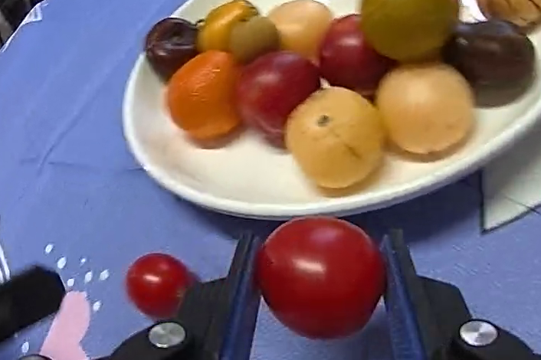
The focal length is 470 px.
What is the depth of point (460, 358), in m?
0.074
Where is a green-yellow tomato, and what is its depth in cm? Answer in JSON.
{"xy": [409, 14], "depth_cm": 17.5}
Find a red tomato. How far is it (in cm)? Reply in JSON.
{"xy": [321, 276], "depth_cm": 10.3}
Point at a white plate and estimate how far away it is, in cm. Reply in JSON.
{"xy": [208, 194], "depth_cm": 18.2}
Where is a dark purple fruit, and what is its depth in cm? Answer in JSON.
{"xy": [493, 60], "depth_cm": 18.7}
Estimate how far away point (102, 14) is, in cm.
44.8
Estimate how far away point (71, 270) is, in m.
0.219
